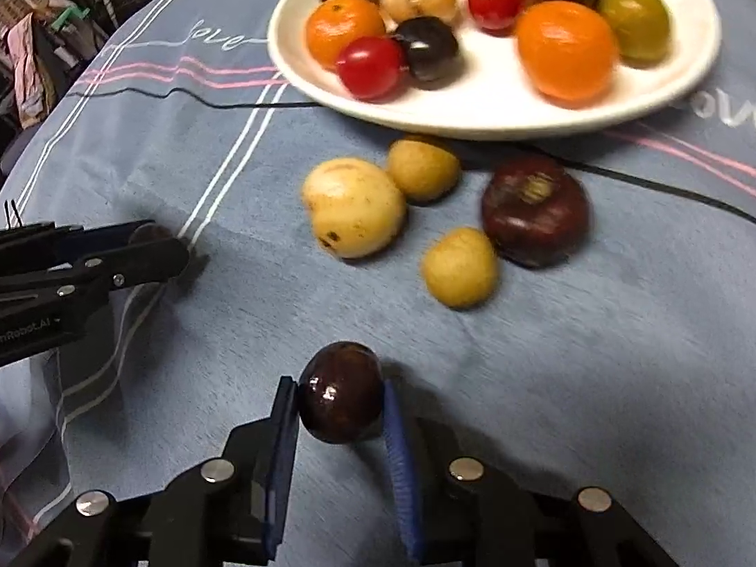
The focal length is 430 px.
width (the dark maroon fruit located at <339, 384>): 24 mm.
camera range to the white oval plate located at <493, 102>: 173 mm.
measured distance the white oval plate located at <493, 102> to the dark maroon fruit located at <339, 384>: 141 mm.
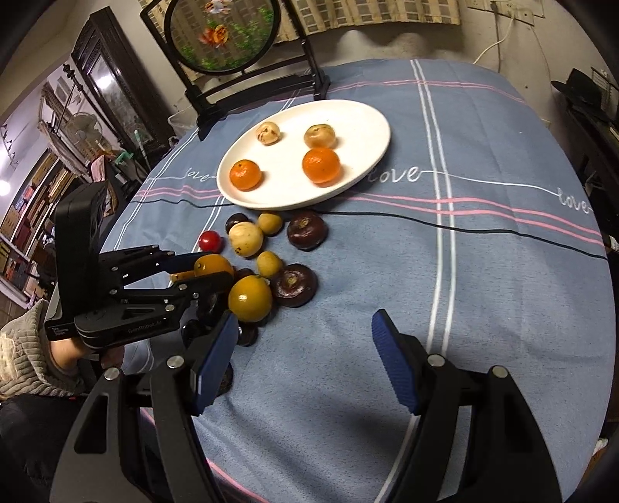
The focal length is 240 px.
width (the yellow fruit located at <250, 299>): 39 mm.
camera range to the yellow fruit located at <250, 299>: 192 mm.
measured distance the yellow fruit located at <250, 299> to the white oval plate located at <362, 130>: 280 mm.
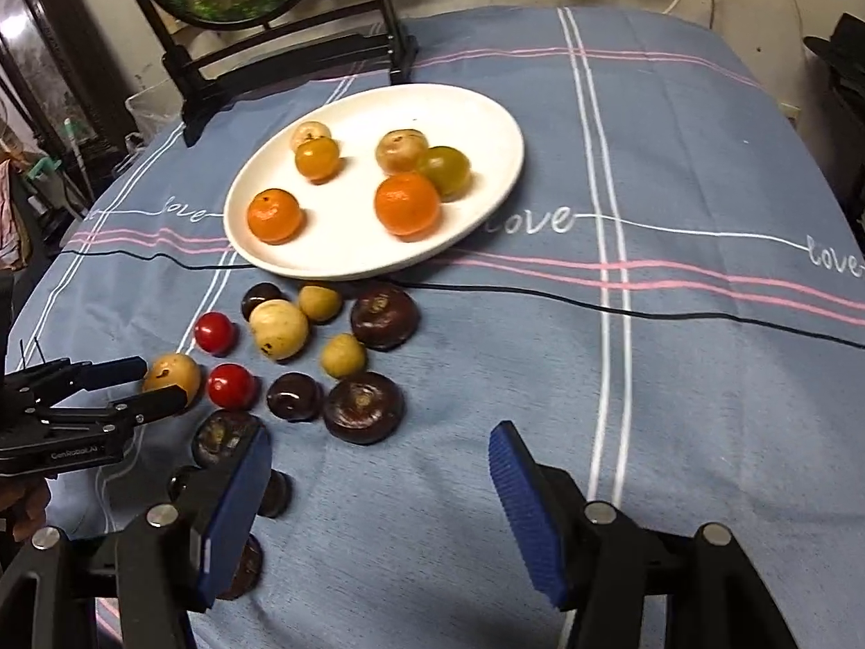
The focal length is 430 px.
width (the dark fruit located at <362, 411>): 42 mm.
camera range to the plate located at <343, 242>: 322 mm.
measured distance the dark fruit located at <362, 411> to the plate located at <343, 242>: 147 mm.
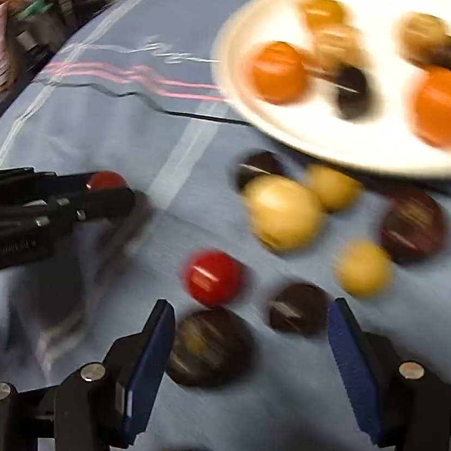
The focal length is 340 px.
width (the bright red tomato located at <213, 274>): 30 mm.
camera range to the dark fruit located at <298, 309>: 152 mm.
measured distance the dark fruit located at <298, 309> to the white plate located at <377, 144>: 113 mm.
